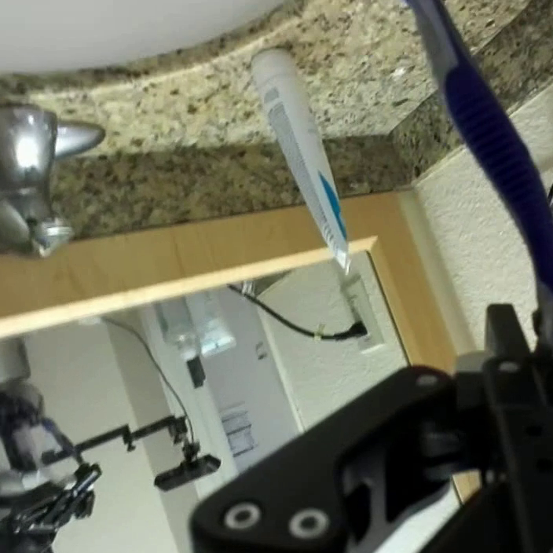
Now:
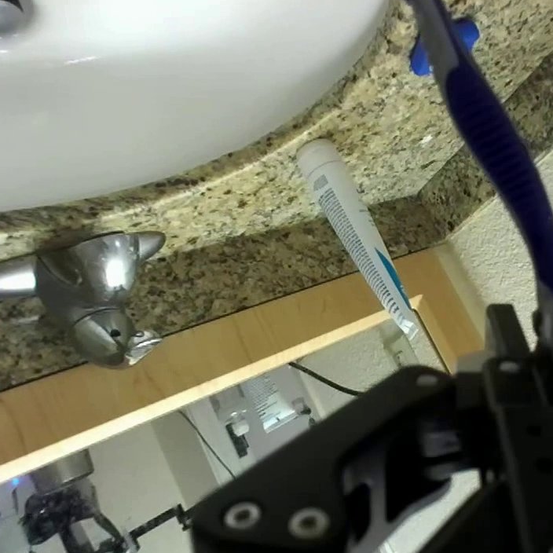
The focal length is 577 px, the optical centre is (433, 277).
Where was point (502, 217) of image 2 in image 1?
[471, 171]
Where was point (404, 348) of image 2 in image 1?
[359, 293]
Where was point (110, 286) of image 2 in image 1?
[21, 166]
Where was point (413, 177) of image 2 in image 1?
[384, 114]
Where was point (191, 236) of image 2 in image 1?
[135, 137]
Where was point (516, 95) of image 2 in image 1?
[497, 39]
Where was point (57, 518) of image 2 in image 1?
[0, 423]
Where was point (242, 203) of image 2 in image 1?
[191, 108]
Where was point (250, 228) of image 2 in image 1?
[203, 139]
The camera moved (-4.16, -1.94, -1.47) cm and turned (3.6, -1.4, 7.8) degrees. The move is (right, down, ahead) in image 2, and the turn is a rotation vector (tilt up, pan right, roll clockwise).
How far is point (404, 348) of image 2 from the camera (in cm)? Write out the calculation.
Match in image 1: (359, 293)
Lens distortion: small
Corrected for the turn = (359, 293) rotated by (-3.6, 1.4, -7.8) degrees = (378, 338)
Parallax in x = 378 - 404 = -26 px
Pixels from centre = 378 - 433 = -55 px
Depth = (focal length * move right - pixels from centre * move ahead) / parallax = (577 * (-4.16) - (-55) * (-1.47)) / (-26) = (-2400.32 - 80.85) / (-26) = -2481.17 / (-26) = 95.4 cm
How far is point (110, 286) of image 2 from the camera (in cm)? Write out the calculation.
Match in image 1: (21, 166)
Lens distortion: small
Corrected for the turn = (21, 166) rotated by (-3.6, 1.4, -7.8) degrees = (36, 259)
Parallax in x = 36 - 110 = -74 px
Pixels from centre = 36 - 433 = -397 px
Depth = (focal length * move right - pixels from centre * move ahead) / parallax = (577 * (-4.16) - (-397) * (-1.47)) / (-74) = (-2400.32 - 583.59) / (-74) = -2983.91 / (-74) = 40.3 cm
